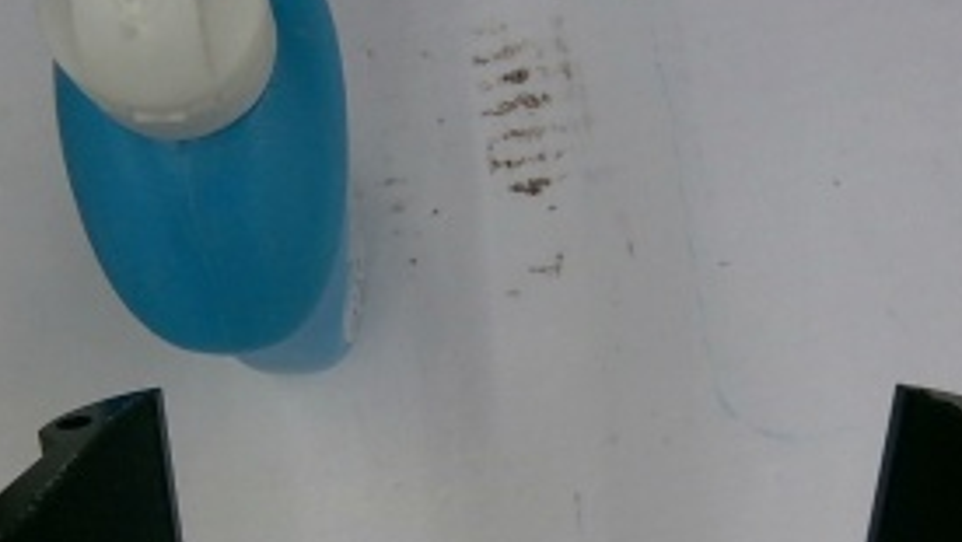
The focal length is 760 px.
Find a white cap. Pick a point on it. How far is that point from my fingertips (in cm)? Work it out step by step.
Where the fingertips would meet: at (499, 413), depth ≈ 11.2 cm
White cap: at (155, 15), depth ≈ 9.6 cm
Forward = object depth − fingertip depth = 9.6 − 11.2 = -1.6 cm
Right of the fingertips ≈ -4.5 cm
Down from the fingertips ≈ -5.1 cm
Distance = √(forward² + right² + down²) = √((-1.6)² + (-4.5)² + (-5.1)²) = 7.0 cm
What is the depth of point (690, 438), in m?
0.306
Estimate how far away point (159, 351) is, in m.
0.292
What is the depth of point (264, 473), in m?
0.293
